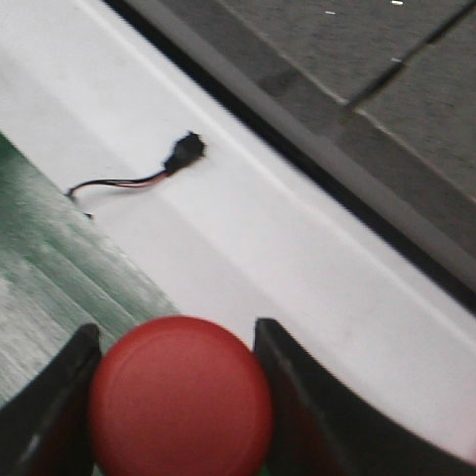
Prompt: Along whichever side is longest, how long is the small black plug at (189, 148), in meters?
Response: My estimate is 0.036 m.

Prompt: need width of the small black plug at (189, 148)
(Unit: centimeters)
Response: Roughly 2.0 cm.

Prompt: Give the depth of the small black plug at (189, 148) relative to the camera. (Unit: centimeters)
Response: Around 39.1 cm.

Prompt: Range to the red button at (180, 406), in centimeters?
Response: Maybe 8.6 cm.

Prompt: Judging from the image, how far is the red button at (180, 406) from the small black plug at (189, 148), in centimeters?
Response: That's roughly 31.9 cm.

